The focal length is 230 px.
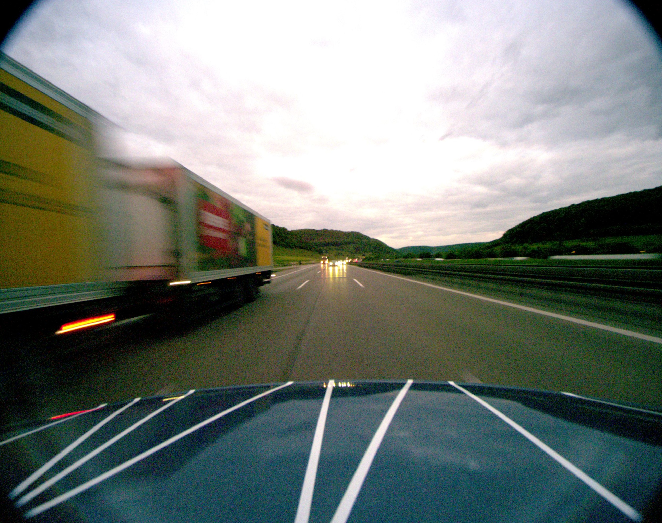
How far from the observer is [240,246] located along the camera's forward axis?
807 cm

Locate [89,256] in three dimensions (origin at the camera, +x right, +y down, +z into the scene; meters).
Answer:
(-3.22, -0.10, 3.07)

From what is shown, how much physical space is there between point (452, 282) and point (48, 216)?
16144 millimetres

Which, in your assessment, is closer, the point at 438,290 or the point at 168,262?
the point at 168,262

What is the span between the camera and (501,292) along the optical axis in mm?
10316

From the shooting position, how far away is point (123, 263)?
357cm

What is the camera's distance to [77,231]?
2938 millimetres

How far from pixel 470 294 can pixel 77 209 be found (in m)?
11.7

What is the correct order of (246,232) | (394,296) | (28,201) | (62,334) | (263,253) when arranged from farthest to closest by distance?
(263,253)
(394,296)
(246,232)
(62,334)
(28,201)

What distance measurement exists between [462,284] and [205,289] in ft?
43.5

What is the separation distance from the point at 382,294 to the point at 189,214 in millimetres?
8301

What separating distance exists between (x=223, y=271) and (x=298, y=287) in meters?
8.53

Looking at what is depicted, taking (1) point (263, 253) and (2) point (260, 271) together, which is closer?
(2) point (260, 271)

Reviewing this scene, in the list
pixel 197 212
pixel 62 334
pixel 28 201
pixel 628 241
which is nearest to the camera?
pixel 28 201

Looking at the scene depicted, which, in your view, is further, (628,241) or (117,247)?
(628,241)

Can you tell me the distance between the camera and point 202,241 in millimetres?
5758

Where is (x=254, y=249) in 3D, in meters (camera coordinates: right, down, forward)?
(-3.17, -0.60, 9.45)

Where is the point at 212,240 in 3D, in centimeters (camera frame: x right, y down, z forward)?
(-320, -62, 622)

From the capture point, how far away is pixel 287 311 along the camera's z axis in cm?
796

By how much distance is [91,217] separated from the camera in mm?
3117

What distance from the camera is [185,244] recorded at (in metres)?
5.00

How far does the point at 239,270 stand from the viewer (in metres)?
7.98

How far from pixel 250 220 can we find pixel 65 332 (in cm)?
666
